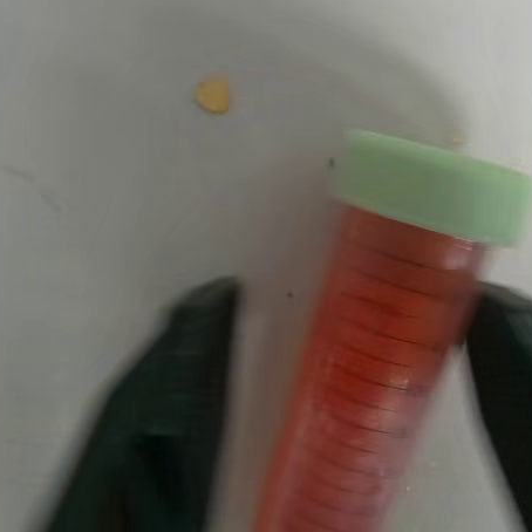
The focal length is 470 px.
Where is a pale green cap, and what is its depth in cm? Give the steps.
Position in the image: (435, 185)
Edges: (419, 226), (441, 148)
Size in pixels = √((441 - 419)² + (226 - 148)²) = 81 px
Real size ≈ 1.3 cm
Distance from the camera = focal length × real size / size in pixels = 470 × 1.3 / 81 = 7.5 cm
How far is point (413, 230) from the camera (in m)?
0.079
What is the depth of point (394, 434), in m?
0.094
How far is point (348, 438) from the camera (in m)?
0.094
